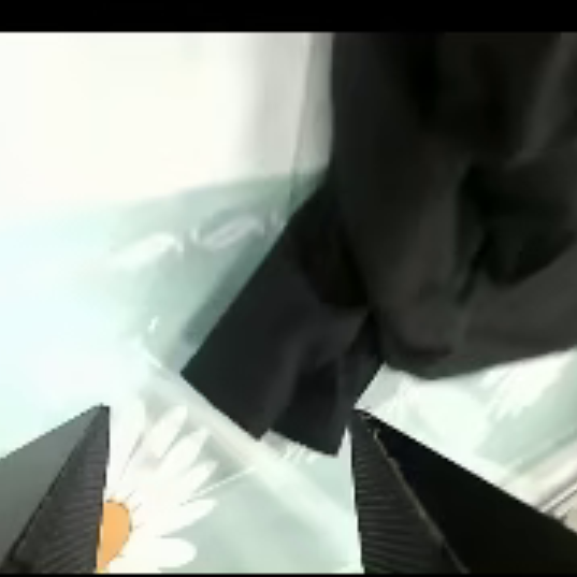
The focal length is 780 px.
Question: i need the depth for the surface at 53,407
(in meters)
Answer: About 0.236 meters

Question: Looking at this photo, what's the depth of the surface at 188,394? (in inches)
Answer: About 10.9 inches

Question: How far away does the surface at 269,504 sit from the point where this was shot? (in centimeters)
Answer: About 33.9 centimeters

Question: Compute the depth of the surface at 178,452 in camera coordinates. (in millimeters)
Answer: About 285 millimeters

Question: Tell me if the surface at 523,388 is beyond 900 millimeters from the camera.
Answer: No

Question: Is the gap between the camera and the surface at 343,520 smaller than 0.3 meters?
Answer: No

